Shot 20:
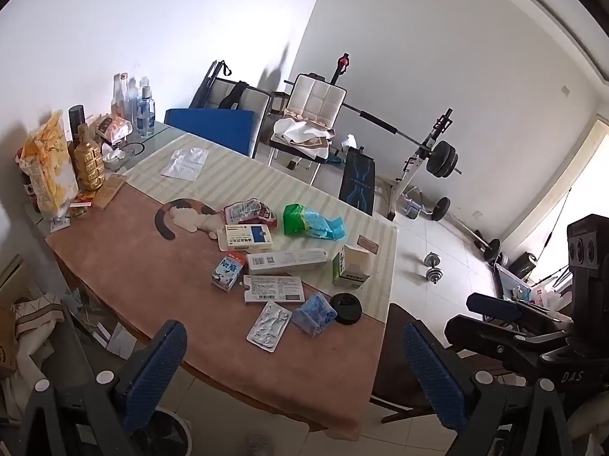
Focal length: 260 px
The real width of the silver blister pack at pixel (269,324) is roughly 6.4 cm.
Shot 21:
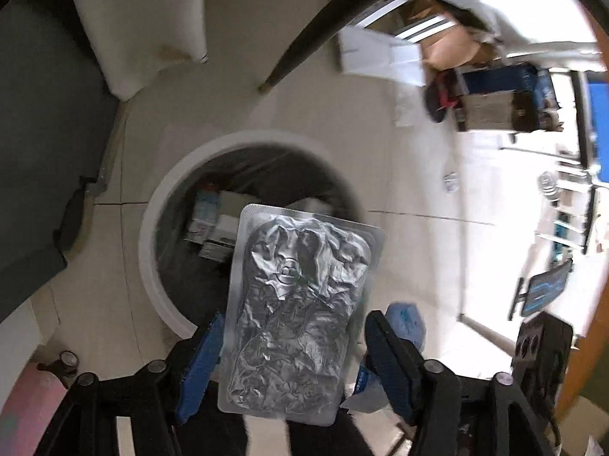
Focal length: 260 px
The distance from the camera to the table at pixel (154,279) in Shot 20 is 53.2 cm.
